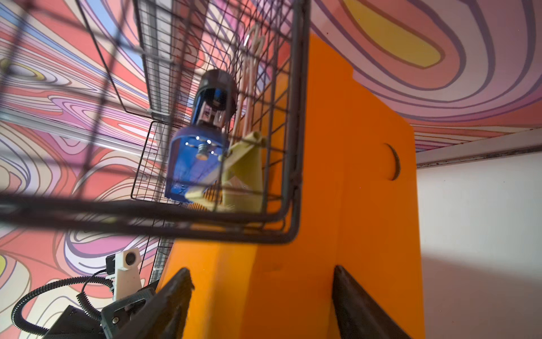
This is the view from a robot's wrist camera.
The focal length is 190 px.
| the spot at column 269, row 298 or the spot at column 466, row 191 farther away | the spot at column 466, row 191 |
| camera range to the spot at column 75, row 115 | 554 mm |
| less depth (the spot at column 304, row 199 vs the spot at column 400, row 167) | the spot at column 304, row 199 |
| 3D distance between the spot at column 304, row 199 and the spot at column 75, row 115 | 747 mm |
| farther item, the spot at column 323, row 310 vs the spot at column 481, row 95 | the spot at column 481, row 95 |
